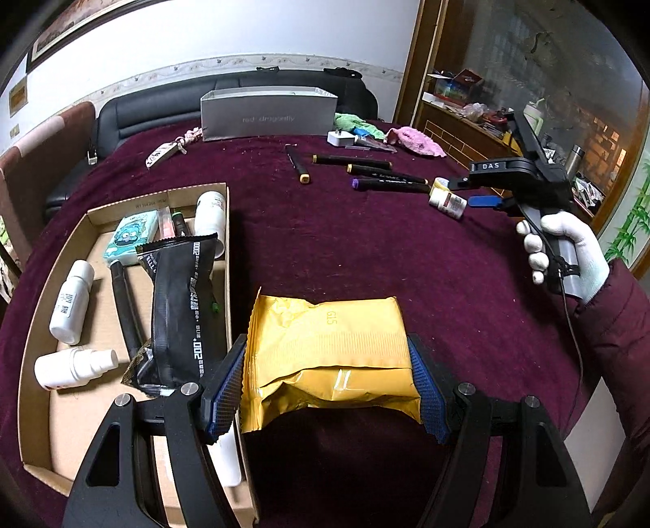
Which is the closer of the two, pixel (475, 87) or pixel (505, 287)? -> pixel (505, 287)
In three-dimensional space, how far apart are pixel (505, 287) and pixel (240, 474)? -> 33 centimetres
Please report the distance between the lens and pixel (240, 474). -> 9 centimetres
